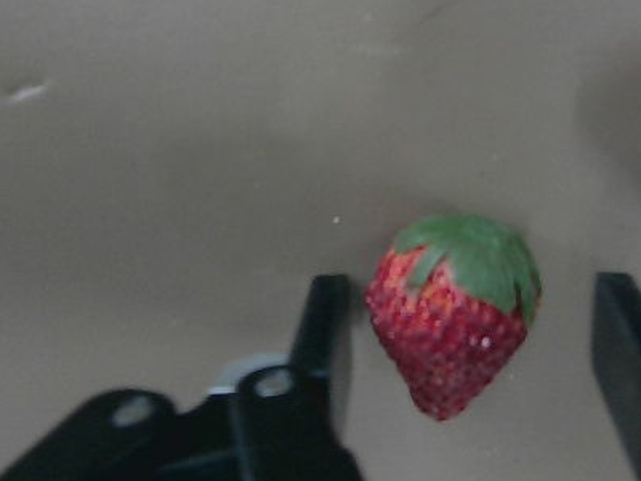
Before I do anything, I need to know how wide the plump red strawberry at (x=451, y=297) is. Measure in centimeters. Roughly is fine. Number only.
3
